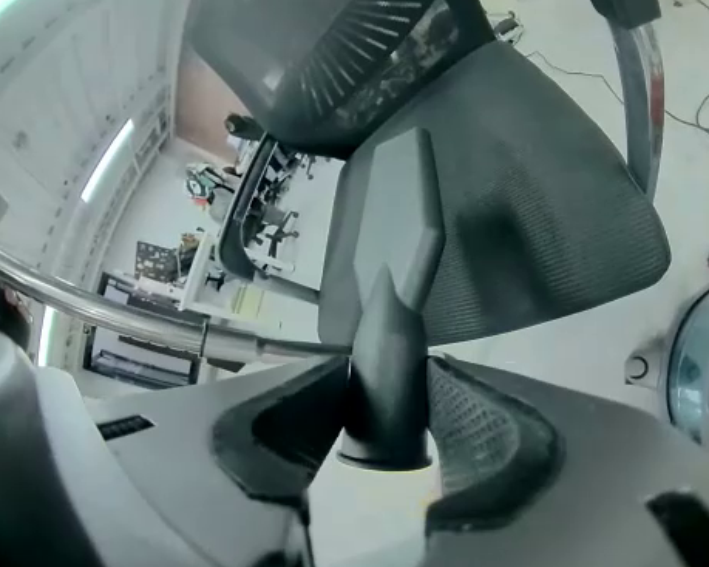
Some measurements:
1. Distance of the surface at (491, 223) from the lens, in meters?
Close to 0.211 m.
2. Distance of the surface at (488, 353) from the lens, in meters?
Close to 0.701 m.
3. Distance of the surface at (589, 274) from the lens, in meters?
Close to 0.132 m.
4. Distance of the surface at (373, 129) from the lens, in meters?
Close to 0.474 m.
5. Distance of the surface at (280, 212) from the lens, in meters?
Close to 3.025 m.
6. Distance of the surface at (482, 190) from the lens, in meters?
Close to 0.224 m.
